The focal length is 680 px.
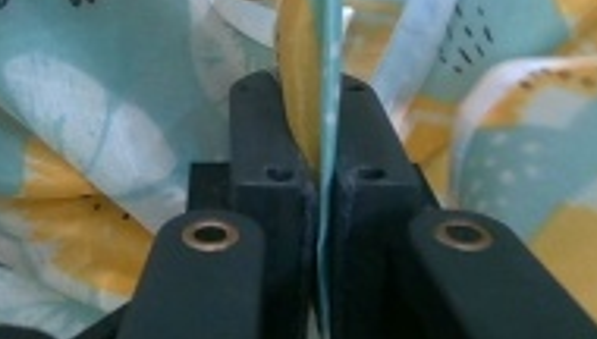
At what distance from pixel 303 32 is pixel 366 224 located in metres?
0.031

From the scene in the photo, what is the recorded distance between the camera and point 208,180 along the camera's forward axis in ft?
0.289

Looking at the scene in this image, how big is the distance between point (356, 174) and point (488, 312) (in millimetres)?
24

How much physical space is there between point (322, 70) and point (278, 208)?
0.92 inches

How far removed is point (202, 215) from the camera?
0.253 ft

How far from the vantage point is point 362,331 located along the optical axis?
8.7 centimetres

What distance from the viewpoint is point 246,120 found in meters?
0.093

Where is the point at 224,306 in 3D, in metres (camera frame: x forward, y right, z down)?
(0.064, -0.007, 0.012)

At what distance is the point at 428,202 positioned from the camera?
84 mm

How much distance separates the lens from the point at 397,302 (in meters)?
0.083

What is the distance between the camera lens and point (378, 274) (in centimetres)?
8.4

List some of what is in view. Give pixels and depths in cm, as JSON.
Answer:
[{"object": "cloth", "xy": [312, 48], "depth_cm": 9.6}]

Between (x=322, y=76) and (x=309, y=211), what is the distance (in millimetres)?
21

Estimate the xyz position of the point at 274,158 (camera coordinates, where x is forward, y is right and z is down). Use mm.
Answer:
(85, -3, -1)

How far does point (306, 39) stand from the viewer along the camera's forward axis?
0.317ft
